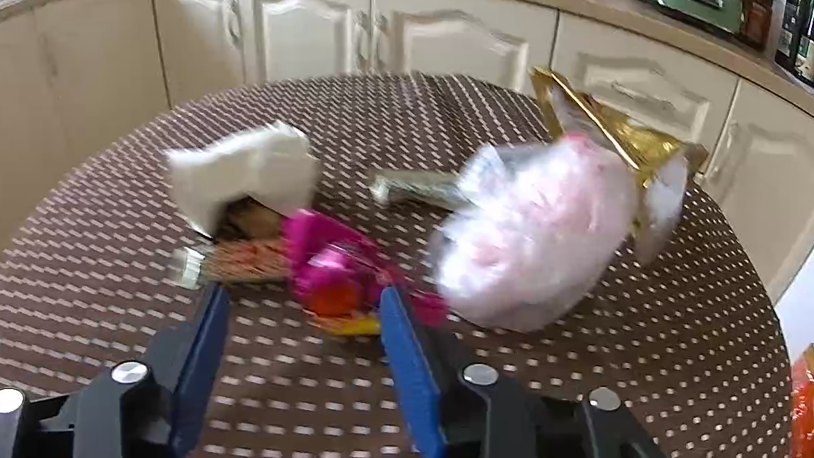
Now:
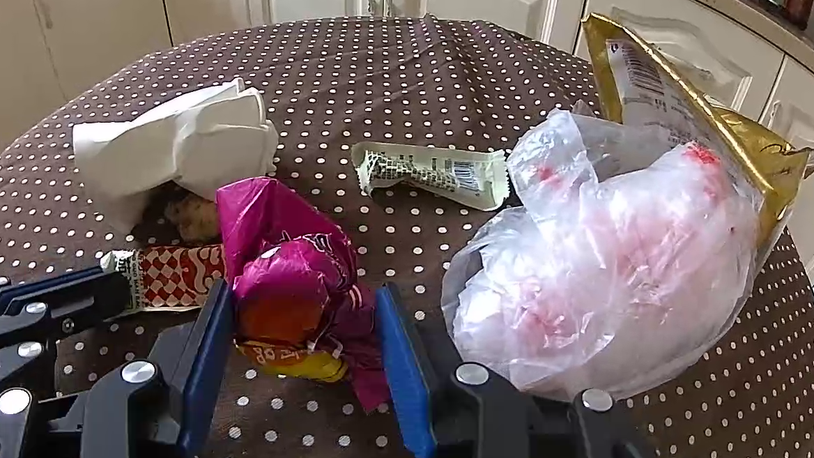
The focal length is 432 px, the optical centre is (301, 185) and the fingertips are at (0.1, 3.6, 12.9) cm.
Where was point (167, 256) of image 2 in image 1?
[236, 246]
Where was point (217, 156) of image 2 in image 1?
[280, 176]
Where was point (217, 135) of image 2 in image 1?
[280, 161]
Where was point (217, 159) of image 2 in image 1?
[281, 178]
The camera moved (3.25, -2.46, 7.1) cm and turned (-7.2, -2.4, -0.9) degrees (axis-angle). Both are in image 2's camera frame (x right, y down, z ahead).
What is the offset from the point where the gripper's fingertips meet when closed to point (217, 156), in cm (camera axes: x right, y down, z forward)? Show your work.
Same point in image 1: (280, 176)
Lens distortion: small
With the camera's turn undone = (280, 176) rotated by (7.2, 2.4, 0.9) degrees = (299, 121)
Shift in x = 299 - 217 = 82 px
Pixels from centre = 299 - 301 = -2 px
Depth = (focal length × move right - pixels from centre × move ahead) / shift = (432 × 3.25 - (-2) × 7.1) / 82 = (1404 - (-14.2)) / 82 = 1418.2 / 82 = 17.3 cm
Right of the camera = (x - centre x) × depth / focal length = (217 - 301) × 17.3 / 432 = -3.4 cm
Down from the camera = (y - centre y) × depth / focal length = (156 - 185) × 17.3 / 432 = -1.2 cm
Offset = (right, down, depth) - fingertips = (-3.4, -1.2, 17.3) - (0.1, 3.6, 12.9) = (-3.5, -4.8, 4.4) cm
Would closing now pinch that exact spot? no
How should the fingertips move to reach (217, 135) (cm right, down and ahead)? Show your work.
Same point in image 1: (280, 161)
Lens distortion: small
With the camera's turn undone = (280, 161) rotated by (7.2, 2.4, 0.9) degrees = (299, 106)
Shift in x = 299 - 217 = 82 px
Pixels from centre = 299 - 301 = -2 px
Depth = (focal length × move right - pixels from centre × move ahead) / shift = (432 × 3.25 - (-2) × 7.1) / 82 = (1404 - (-14.2)) / 82 = 1418.2 / 82 = 17.3 cm
Right of the camera = (x - centre x) × depth / focal length = (217 - 301) × 17.3 / 432 = -3.4 cm
Down from the camera = (y - centre y) × depth / focal length = (135 - 185) × 17.3 / 432 = -2.0 cm
Offset = (right, down, depth) - fingertips = (-3.4, -2.0, 17.3) - (0.1, 3.6, 12.9) = (-3.5, -5.6, 4.4) cm
Would closing now pinch that exact spot? no
